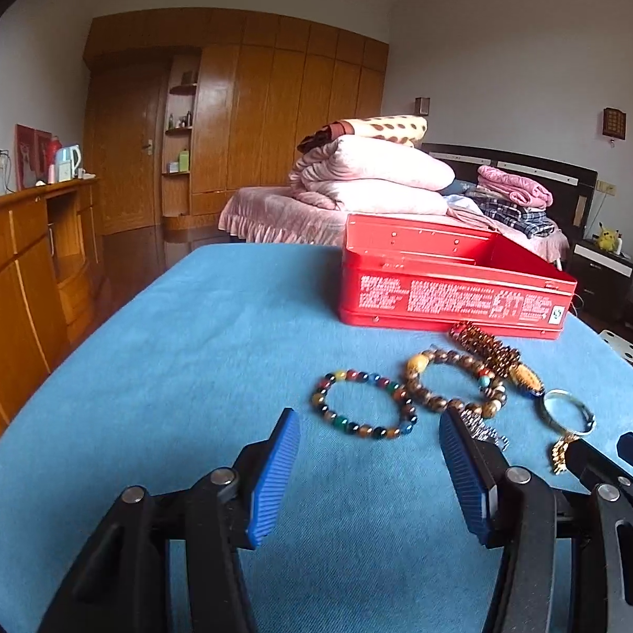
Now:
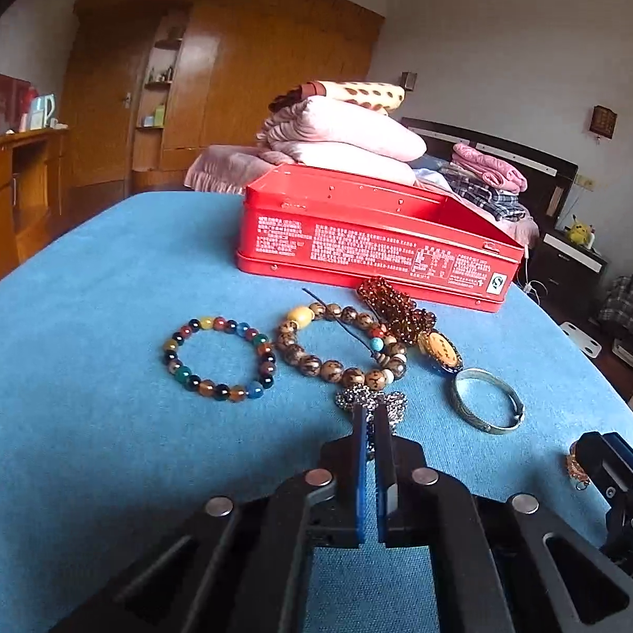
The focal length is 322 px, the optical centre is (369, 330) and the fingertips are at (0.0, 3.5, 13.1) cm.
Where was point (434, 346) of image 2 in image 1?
[523, 376]
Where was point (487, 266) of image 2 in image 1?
[549, 301]
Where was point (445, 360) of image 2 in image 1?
[533, 386]
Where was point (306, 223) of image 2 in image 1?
[403, 280]
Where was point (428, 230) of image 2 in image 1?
[501, 277]
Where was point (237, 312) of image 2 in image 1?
[361, 363]
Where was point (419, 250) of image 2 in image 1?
[496, 295]
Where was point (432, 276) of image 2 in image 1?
[506, 315]
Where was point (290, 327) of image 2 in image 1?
[415, 373]
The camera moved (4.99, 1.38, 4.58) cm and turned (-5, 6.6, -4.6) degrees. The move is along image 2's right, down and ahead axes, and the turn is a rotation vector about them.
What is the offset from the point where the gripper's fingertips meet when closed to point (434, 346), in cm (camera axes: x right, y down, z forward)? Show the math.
In image 1: (523, 376)
Lens distortion: too large to triangulate
Depth by eye ≈ 19.9 cm
Right of the camera = (x − centre x) × depth ÷ focal length = (434 − 369) × 19.9 ÷ 322 = 4.0 cm
Down from the camera = (y − centre y) × depth ÷ focal length = (346 − 330) × 19.9 ÷ 322 = 1.0 cm
Offset = (right, down, depth) − fingertips = (4.0, 1.0, 19.9) − (0.0, 3.5, 13.1) = (4.0, -2.5, 6.8) cm
Between the fingers? no
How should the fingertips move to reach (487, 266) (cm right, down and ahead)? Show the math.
In image 1: (549, 301)
Lens distortion: too large to triangulate
Depth by eye ≈ 26.6 cm
Right of the camera ≈ 10.4 cm
Down from the camera ≈ -5.6 cm
Offset = (right, down, depth) − fingertips = (10.4, -5.6, 26.6) − (0.0, 3.5, 13.1) = (10.4, -9.1, 13.5) cm
Between the fingers? no
